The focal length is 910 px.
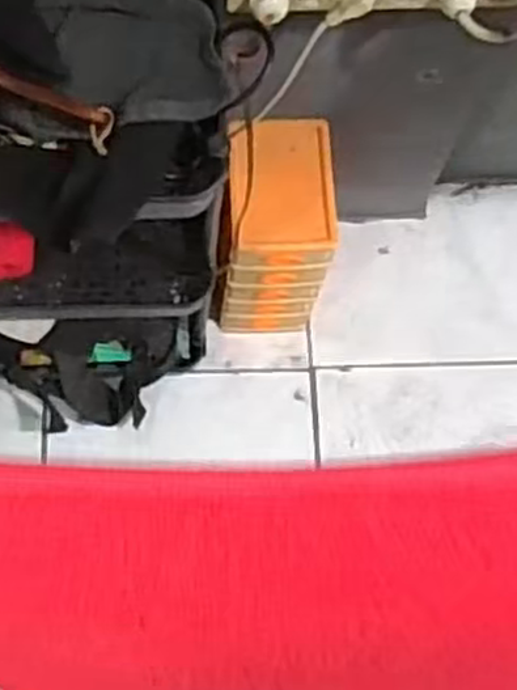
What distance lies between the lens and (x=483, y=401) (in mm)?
1365

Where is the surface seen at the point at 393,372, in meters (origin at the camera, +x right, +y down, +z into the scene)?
(0.200, 0.042, 1.376)

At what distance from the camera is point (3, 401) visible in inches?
52.58

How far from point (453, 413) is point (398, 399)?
3.21 inches

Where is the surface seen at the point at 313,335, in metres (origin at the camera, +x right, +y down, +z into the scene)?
(0.080, -0.013, 1.369)

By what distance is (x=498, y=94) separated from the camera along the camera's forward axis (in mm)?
1262

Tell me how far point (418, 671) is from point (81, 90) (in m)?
0.559

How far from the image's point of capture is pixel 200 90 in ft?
2.453

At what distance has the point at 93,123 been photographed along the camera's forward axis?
0.697 meters

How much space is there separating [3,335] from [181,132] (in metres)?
0.521

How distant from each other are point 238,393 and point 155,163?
63.0 centimetres

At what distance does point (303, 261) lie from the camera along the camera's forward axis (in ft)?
3.733

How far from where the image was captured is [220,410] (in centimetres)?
131.8

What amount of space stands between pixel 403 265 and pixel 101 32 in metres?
0.789

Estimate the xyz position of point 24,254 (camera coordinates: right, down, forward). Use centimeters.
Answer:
(-26.6, -10.2, 101.4)

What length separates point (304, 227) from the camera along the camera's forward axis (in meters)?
1.119

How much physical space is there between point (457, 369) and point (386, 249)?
0.708 feet

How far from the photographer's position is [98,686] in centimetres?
29.6
